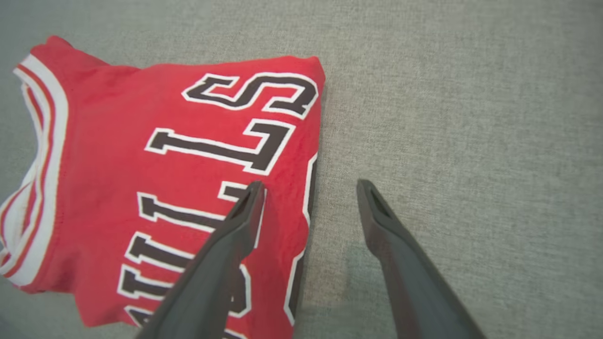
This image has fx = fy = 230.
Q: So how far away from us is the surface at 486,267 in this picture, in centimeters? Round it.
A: 10 centimeters.
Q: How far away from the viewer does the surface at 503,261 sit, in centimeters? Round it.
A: 10 centimeters.
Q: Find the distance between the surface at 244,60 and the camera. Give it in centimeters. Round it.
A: 16 centimeters.
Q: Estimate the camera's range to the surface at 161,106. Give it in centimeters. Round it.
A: 15 centimeters.
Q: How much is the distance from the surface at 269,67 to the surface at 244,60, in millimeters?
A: 34 millimeters.
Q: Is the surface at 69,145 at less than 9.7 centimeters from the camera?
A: No.
